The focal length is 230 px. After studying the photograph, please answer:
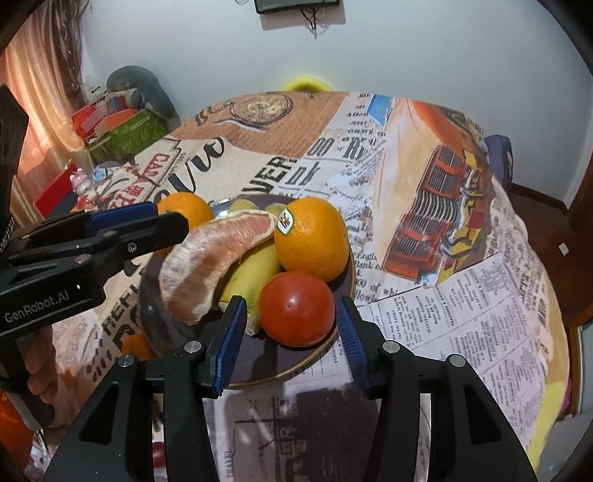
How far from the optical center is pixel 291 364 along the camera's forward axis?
0.444 feet

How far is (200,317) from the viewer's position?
14.0 centimetres

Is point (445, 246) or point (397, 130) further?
point (397, 130)

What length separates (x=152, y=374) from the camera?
5.8 centimetres

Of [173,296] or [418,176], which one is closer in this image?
[173,296]

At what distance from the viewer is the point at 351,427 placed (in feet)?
0.377

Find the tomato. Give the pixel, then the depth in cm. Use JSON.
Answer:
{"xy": [297, 307], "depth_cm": 12.9}

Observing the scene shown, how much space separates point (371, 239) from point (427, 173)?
14.3 cm

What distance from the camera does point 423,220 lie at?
0.216m

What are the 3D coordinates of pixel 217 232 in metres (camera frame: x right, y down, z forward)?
(-0.057, -0.006, 0.161)

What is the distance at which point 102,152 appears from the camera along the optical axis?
3.322 ft

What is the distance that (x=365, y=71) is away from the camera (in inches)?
35.11

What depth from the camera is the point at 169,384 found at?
0.173 ft

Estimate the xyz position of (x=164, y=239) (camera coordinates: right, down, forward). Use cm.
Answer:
(-7.1, -0.1, 11.2)

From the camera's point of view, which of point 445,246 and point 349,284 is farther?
point 445,246

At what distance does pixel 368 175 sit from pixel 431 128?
0.584 ft

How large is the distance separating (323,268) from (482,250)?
0.575ft

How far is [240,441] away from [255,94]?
0.620 metres
